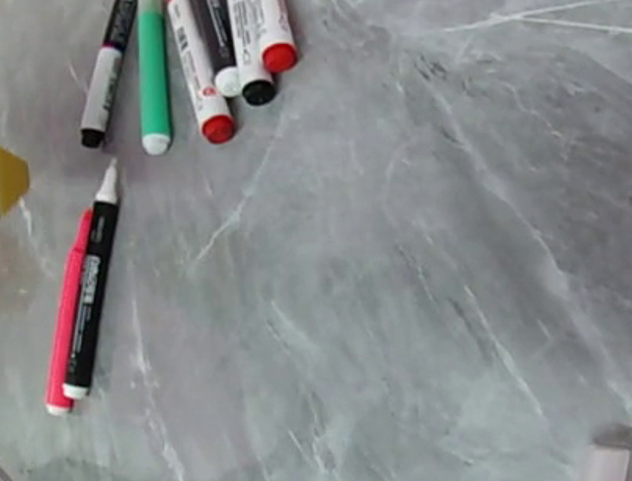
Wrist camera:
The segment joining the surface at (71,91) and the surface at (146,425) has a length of 253 mm.
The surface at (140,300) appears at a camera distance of 345 mm.
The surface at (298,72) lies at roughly 303 mm from the camera.
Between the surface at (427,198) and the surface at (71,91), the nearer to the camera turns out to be the surface at (427,198).
